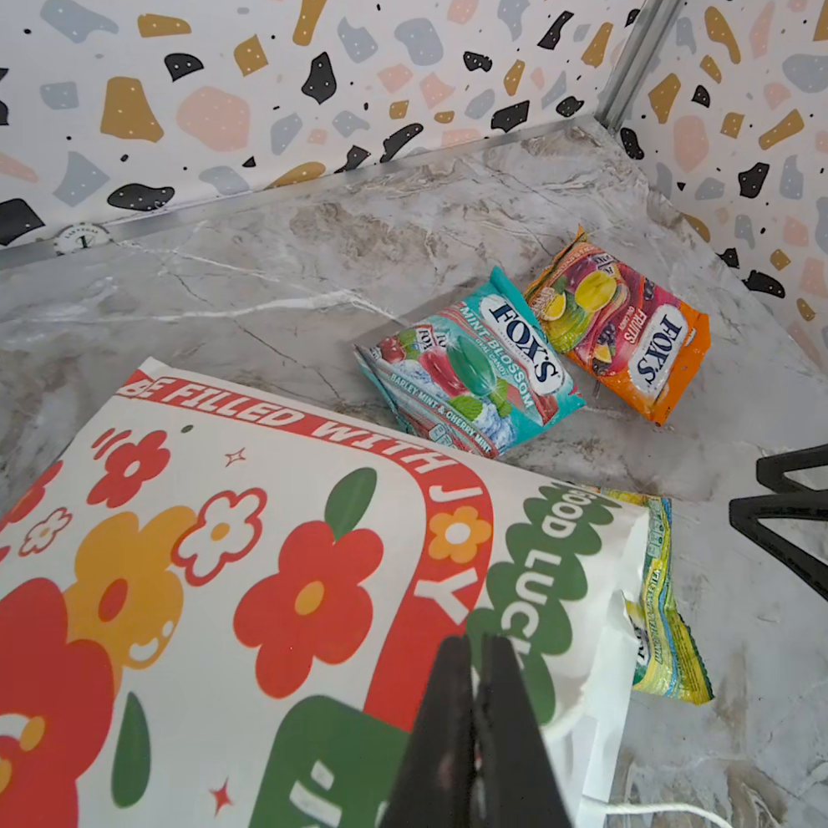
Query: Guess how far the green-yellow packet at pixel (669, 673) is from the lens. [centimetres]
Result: about 36.3 cm
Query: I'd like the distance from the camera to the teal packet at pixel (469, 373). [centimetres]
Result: about 42.7 cm
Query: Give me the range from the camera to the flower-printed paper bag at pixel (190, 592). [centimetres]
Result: about 16.8 cm
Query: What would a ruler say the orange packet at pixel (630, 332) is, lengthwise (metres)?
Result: about 0.161 m
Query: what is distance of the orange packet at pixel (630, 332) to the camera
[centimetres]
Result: about 50.1 cm
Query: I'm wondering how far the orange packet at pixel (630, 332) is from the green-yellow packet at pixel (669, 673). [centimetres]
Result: about 25.1 cm
